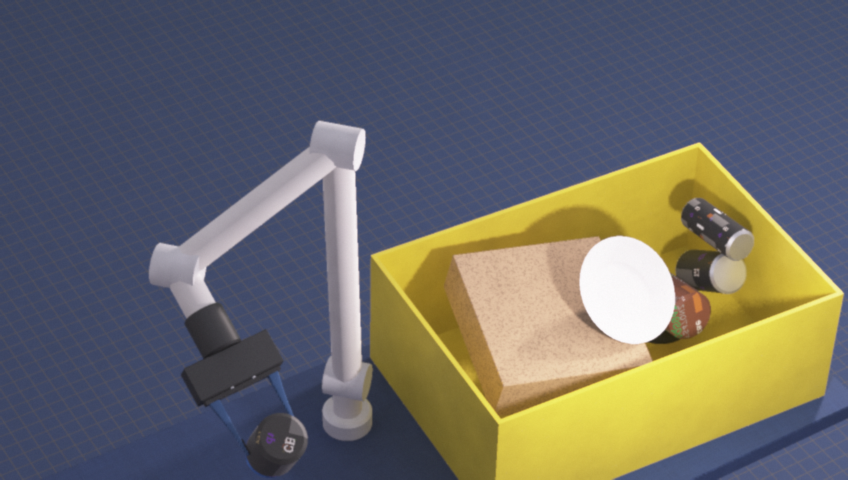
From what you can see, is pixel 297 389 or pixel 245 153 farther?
pixel 245 153

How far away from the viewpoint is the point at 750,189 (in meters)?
5.305

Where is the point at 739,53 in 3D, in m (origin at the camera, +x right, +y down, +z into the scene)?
(0.740, -0.438, 5.668)

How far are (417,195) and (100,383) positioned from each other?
863mm

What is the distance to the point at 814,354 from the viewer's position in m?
3.723

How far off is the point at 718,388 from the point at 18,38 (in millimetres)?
2536

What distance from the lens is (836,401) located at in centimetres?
379.8

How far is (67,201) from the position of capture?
522.9cm

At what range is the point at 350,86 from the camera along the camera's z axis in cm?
554.6

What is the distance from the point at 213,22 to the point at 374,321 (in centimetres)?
208.3

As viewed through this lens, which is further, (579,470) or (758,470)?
(758,470)

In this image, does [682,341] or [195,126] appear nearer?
[682,341]

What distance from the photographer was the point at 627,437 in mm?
3617

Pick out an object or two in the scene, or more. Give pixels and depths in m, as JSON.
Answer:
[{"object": "plate", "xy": [627, 289], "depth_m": 3.695}, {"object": "box", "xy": [533, 324], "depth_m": 3.652}]

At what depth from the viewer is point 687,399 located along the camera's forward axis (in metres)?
3.632

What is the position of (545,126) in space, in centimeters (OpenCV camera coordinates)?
(27.4, -25.6, 545.3)

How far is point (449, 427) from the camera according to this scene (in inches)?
142.74

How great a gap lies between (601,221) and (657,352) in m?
0.231
